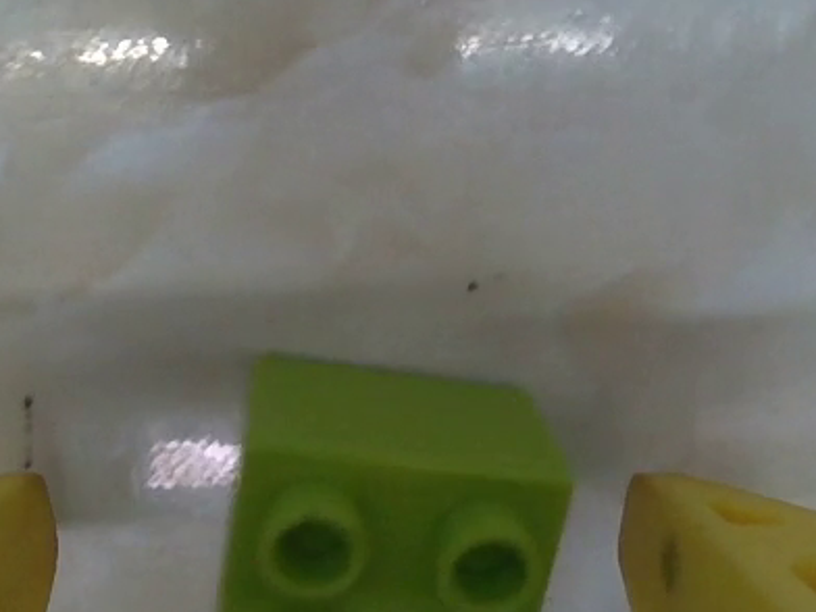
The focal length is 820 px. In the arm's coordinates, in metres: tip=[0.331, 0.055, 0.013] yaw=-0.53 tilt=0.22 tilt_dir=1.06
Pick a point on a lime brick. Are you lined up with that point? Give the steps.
Lime brick: at (388, 521)
Spot straight below the gripper: (339, 516)
Error right in the image ~ 0.005 m
Error up in the image ~ 0.010 m
Image right, in the arm's axes = (cos(yaw), sin(yaw)) = (cos(-0.53), sin(-0.53)) = (0.863, -0.506)
Image up, in the arm's axes = (-sin(yaw), cos(yaw)) = (0.506, 0.863)
Move = error right * image right + error up * image up = 0.005 * (0.863, -0.506) + 0.010 * (0.506, 0.863) = (0.009, 0.006) m
Target = tip + move = (0.331, 0.055) + (0.009, 0.006) = (0.340, 0.061) m
Length of the move = sqrt(0.009**2 + 0.006**2) = 0.011 m
Lined up (within 0.02 m)? 0.011 < 0.02, so yes
